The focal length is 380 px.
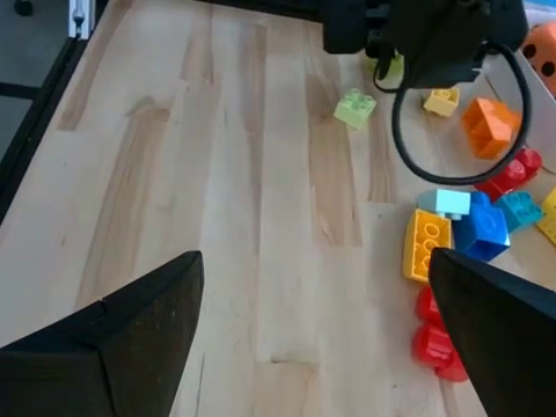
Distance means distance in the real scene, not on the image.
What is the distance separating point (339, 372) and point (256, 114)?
249 millimetres

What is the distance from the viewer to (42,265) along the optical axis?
264 millimetres

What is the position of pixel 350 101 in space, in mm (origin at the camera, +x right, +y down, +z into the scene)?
(75, -110, 385)

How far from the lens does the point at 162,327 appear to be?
81 mm

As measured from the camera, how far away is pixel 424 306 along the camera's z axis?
0.914ft

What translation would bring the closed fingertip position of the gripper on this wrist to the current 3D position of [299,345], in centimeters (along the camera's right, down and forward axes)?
(0.1, 7.7, 15.3)

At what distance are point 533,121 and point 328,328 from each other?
340 millimetres

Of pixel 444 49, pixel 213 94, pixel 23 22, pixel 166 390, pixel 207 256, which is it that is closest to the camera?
pixel 166 390

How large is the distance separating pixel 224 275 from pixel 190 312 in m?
0.19

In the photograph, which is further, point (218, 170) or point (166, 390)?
point (218, 170)

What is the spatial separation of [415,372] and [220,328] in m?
0.14

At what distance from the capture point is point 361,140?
0.39m

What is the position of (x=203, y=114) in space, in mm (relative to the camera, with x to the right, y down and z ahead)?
(-72, -91, 368)

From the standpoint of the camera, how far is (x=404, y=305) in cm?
29.2

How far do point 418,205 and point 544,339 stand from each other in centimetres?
28.7

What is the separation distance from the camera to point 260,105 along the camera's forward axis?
0.39 metres

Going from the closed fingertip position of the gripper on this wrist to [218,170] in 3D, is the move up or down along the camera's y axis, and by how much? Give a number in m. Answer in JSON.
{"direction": "up", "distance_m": 0.051}

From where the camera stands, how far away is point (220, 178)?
0.33 metres

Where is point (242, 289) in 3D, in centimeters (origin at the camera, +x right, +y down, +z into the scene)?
(-2.6, 5.9, 27.8)

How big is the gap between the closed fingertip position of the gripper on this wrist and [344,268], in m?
0.20

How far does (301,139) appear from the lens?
1.215ft

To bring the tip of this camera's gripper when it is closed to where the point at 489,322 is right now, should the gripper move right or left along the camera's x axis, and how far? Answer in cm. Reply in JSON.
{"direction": "right", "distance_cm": 3.5}

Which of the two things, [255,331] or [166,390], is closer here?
[166,390]

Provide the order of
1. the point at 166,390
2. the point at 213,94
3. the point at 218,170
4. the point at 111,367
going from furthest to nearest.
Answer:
the point at 213,94
the point at 218,170
the point at 166,390
the point at 111,367

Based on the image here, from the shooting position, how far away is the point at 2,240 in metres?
0.27

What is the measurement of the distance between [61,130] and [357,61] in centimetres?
33.2
